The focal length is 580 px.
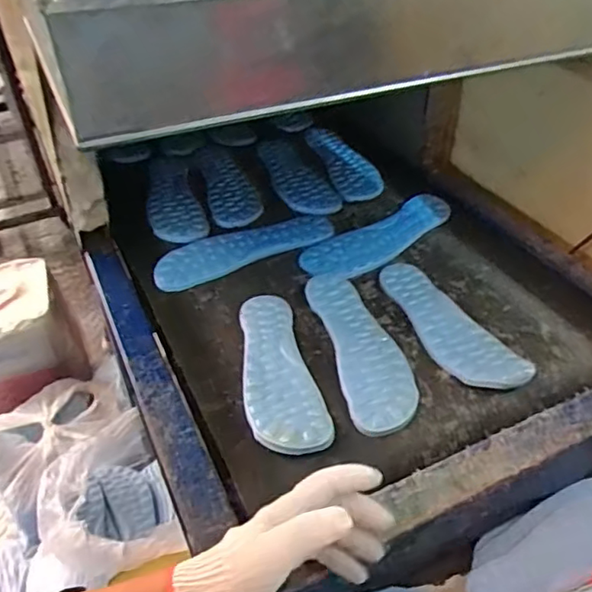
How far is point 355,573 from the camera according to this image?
45.1 cm

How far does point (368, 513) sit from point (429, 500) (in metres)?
0.09

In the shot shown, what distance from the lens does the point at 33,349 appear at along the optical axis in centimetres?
128.7

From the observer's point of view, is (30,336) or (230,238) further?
(30,336)

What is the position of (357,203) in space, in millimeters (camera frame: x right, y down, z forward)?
(96, -145, 909)

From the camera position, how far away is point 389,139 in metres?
1.07

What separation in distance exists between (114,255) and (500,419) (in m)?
0.54

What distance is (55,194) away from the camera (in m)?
2.02

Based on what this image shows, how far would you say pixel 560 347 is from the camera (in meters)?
0.67

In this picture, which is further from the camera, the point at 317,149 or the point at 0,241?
the point at 0,241

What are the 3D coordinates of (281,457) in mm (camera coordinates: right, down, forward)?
(-14, 154, 553)

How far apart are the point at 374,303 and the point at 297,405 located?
0.669ft

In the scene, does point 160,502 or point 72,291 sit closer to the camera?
point 160,502

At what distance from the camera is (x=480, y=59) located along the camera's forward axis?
52.5cm

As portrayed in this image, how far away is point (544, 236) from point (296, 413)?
46.8 centimetres

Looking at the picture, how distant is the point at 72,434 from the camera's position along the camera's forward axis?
45.45 inches

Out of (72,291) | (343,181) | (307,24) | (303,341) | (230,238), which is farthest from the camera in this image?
(72,291)

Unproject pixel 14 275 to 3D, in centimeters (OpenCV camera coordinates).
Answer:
(-65.7, -4.9, 135.5)

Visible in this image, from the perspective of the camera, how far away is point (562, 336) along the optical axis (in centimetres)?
68.1

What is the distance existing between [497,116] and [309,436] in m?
0.86

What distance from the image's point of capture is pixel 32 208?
194.3 centimetres

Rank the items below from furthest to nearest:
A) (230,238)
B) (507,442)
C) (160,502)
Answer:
(160,502), (230,238), (507,442)

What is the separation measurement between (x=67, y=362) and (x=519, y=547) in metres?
1.11
